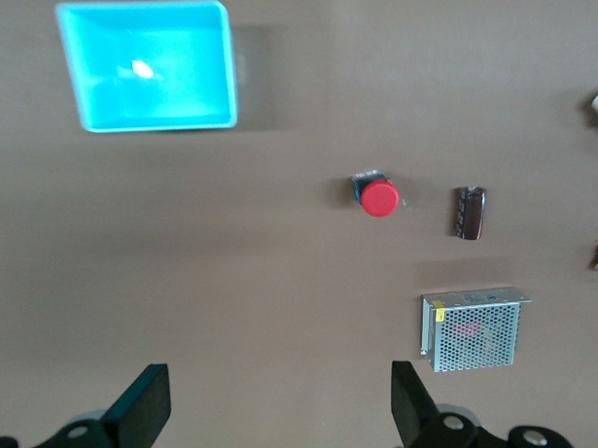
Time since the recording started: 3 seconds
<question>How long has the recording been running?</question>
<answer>3 seconds</answer>
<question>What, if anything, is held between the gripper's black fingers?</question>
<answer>nothing</answer>
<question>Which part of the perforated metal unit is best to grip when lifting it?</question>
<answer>its outer metal casing</answer>
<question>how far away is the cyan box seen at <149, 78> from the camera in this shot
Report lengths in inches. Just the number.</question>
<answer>16.4</answer>
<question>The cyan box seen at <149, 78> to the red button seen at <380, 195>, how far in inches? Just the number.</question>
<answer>11.1</answer>
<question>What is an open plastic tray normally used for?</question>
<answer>holding or sorting items</answer>
